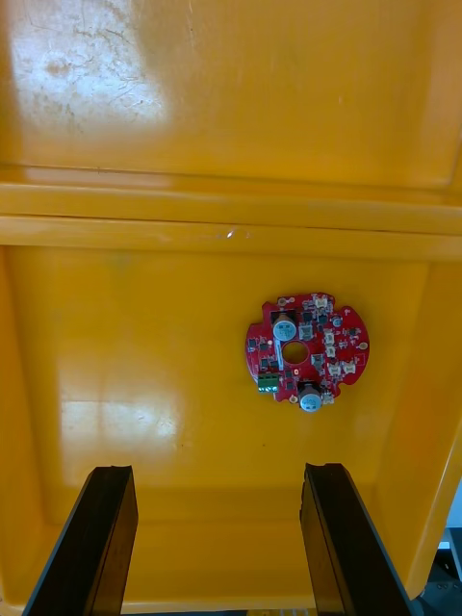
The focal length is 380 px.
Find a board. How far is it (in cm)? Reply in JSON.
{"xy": [305, 352], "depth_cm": 28.7}
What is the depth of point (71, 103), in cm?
22.6
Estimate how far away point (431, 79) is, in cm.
23.2
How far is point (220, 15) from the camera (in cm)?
21.4
